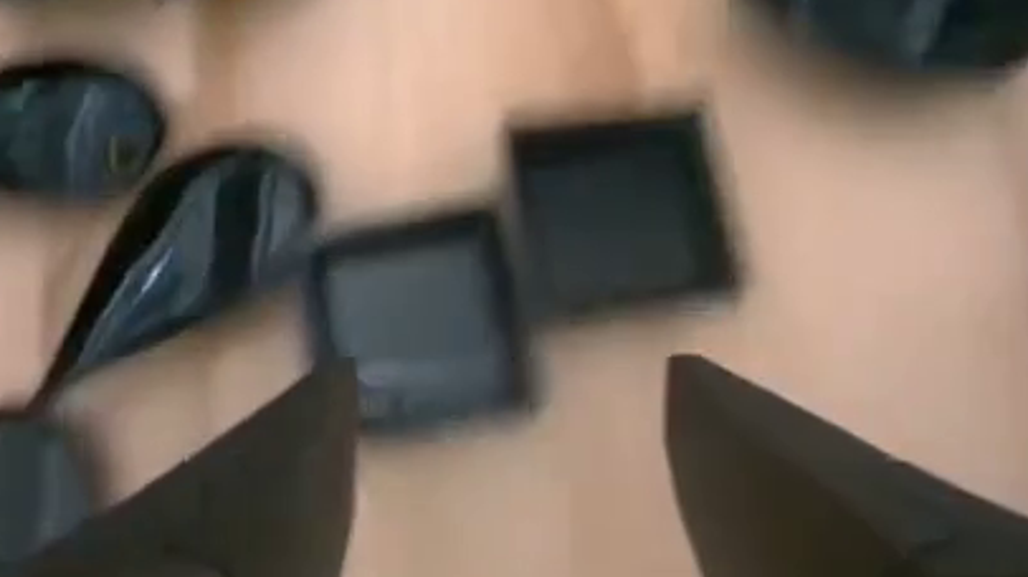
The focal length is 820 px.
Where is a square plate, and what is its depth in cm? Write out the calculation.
Location: (411, 284)
Opposite edges: (316, 344), (514, 304)
Size in pixels = √((514 - 316)² + (344 - 304)²) = 202 px
Physical size ≈ 5.7 cm
Depth = focal length × physical size / size in pixels = 820 × 5.7 / 202 = 23.1 cm
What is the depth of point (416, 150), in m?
0.253
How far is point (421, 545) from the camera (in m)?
0.220
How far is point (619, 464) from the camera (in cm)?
22.7
